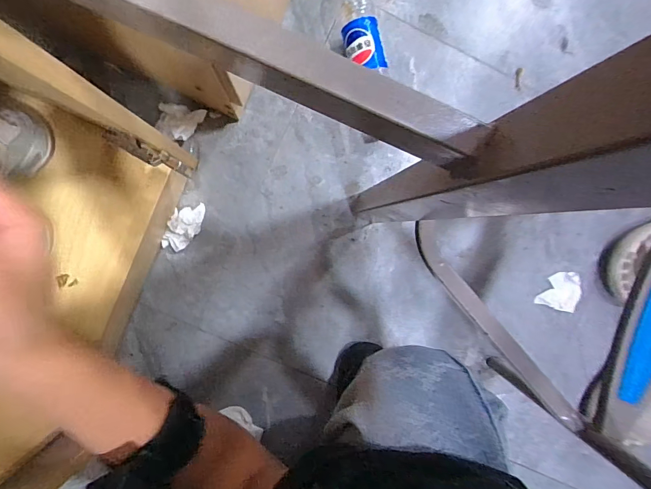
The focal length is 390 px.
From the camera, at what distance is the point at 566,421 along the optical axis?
43.1 centimetres

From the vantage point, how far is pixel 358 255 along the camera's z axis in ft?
2.127

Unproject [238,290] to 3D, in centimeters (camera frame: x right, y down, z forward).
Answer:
(-14.2, 7.4, 63.6)

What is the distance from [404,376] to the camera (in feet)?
0.924

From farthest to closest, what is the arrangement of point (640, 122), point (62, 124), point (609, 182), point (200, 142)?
point (200, 142) > point (62, 124) > point (609, 182) > point (640, 122)

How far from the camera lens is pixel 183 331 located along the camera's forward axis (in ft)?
2.063

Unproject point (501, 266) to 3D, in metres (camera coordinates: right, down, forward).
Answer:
(0.305, 0.038, 0.676)

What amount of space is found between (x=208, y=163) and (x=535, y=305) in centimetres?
59.8

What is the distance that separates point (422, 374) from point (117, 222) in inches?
17.35

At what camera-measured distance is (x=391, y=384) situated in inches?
10.93

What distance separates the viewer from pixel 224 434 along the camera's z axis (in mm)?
326

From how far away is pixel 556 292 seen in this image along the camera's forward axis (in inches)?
26.02

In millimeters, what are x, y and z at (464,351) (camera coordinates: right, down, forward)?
(230, 177, 645)

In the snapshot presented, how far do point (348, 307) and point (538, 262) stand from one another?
341 mm

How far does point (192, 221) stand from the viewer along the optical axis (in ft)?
2.010

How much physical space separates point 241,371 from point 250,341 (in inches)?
2.05

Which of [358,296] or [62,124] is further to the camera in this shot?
[358,296]

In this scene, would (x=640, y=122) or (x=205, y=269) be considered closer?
(x=640, y=122)

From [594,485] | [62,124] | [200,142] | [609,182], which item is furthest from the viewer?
[594,485]

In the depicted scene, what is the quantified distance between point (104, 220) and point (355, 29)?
0.449 metres

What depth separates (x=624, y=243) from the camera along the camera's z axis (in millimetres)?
675

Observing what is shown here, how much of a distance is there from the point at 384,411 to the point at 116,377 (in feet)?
0.606
